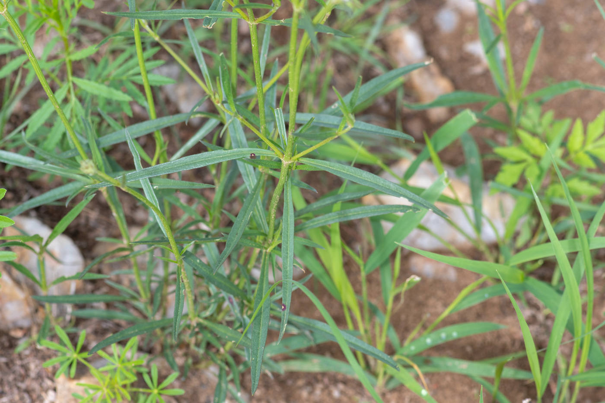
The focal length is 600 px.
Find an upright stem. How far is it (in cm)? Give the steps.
Pixel: (149, 96)
Opposite edges: (134, 20), (161, 162)
Apparent span = sqrt((161 - 134)^2 + (162 - 20)^2) = 145 px
Physical span: about 8.1 cm
Depth = focal length * physical span / apparent span = 600 * 8.1 / 145 = 33.5 cm
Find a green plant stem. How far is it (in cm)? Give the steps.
Pixel: (169, 235)
Opposite edges: (102, 172), (194, 324)
Apparent span = sqrt((194 - 102)^2 + (324 - 172)^2) = 178 px
Physical span: about 8.3 cm
Depth = focal length * physical span / apparent span = 600 * 8.3 / 178 = 28.0 cm
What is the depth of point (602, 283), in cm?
49.8
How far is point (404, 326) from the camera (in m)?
0.47
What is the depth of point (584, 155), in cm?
47.0
